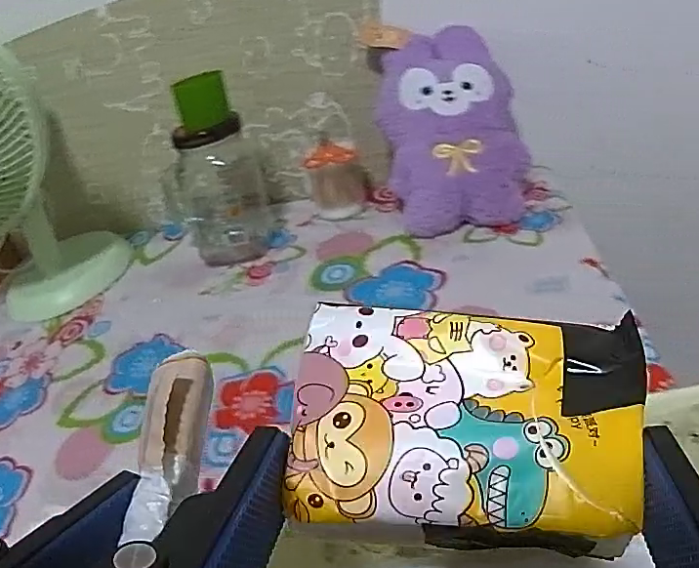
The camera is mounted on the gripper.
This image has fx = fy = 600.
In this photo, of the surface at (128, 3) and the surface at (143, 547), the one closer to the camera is the surface at (143, 547).
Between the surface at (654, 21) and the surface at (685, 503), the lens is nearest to the surface at (685, 503).
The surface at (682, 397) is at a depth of 20.8 cm.
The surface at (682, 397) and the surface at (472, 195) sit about 36.1 cm from each other.
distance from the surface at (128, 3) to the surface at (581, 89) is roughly 53.4 cm
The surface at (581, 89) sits 63.0 cm from the camera.
